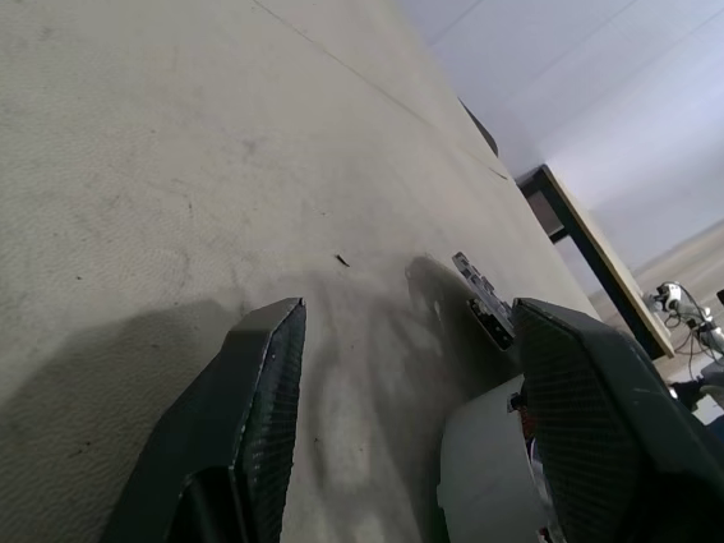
Which of these two is further from the camera: point (324,516), point (7,511)? Answer in a sentence. I think point (324,516).
Looking at this photo, what's the depth of point (35,263) in inches? Tell me briefly. Maybe 3.4 in.
Would you say point (286,302) lies more than 9 in from where the camera is? No.
